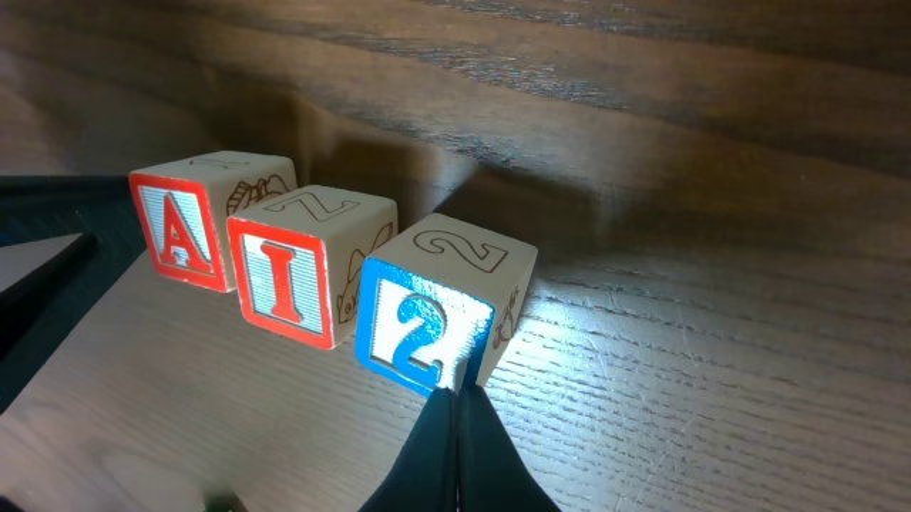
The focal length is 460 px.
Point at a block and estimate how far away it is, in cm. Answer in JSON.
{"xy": [444, 282], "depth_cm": 8.8}
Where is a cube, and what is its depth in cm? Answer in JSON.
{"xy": [305, 236], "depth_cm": 10.0}
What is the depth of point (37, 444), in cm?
33.8
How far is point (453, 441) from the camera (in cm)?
7.6
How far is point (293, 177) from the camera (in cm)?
13.3
